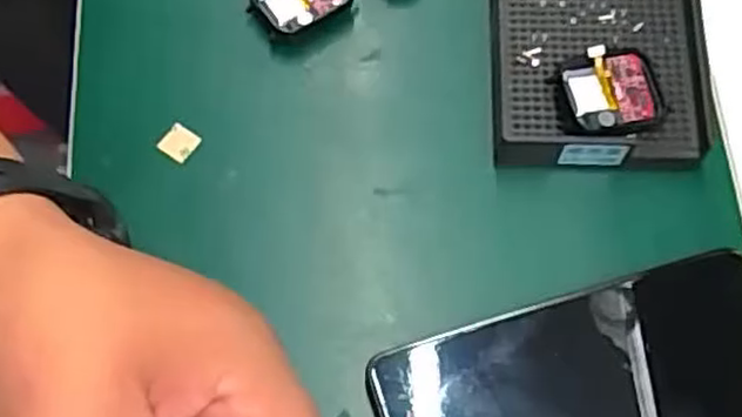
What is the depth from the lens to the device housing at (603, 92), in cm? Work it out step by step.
Opposite edges: (558, 91), (659, 91)
Physical size parallel to the image plane ≈ 4.4 cm
Apparent size = 659 − 558 = 101 px
Focal length ≈ 790 px
Distance from the camera = focal length × physical size ÷ apparent size = 790 × 4.4 ÷ 101 = 34.4 cm
